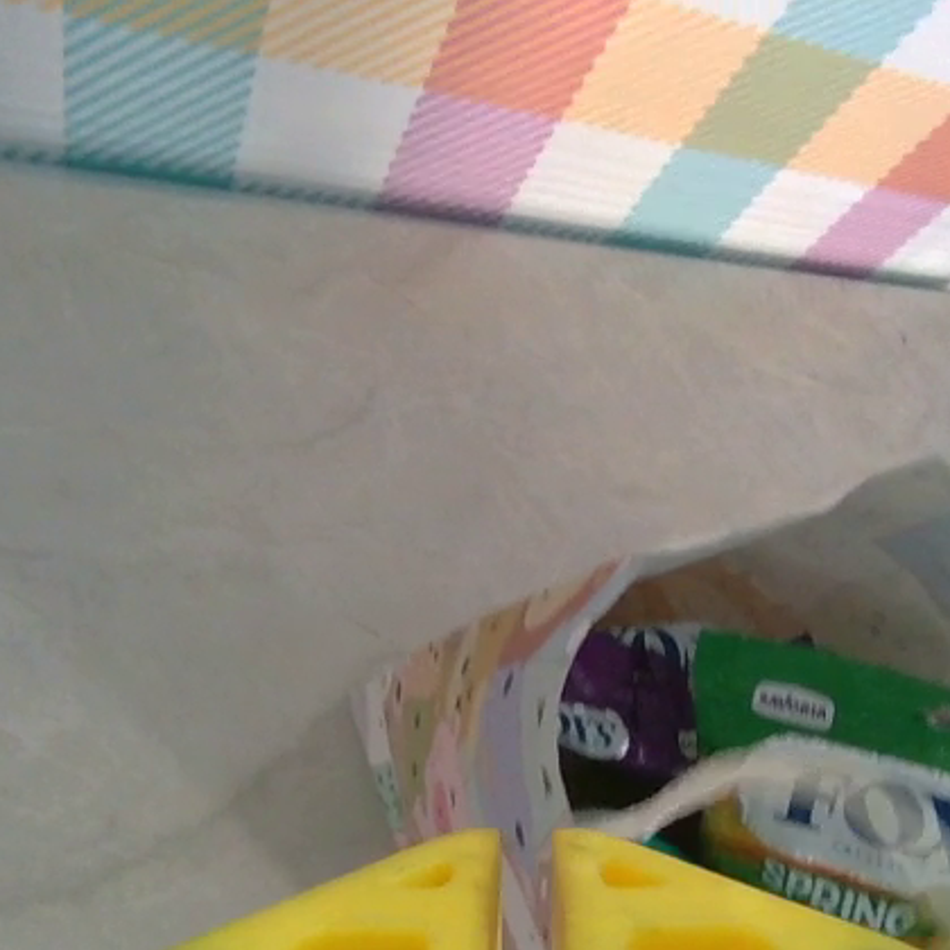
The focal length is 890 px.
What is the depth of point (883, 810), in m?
0.247
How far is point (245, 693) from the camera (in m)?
0.410
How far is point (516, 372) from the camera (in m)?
0.544
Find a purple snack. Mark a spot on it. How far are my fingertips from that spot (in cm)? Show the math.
Where the fingertips would meet: at (528, 877), depth ≈ 9.3 cm
Purple snack: at (627, 706), depth ≈ 28.3 cm
Ahead = object depth - fingertip depth = 28.3 - 9.3 = 19.0 cm
Right of the fingertips ≈ 3.3 cm
Down from the fingertips ≈ 1.8 cm
Straight-line distance = √(ahead² + right² + down²) = √(19.0² + 3.3² + 1.8²) = 19.4 cm
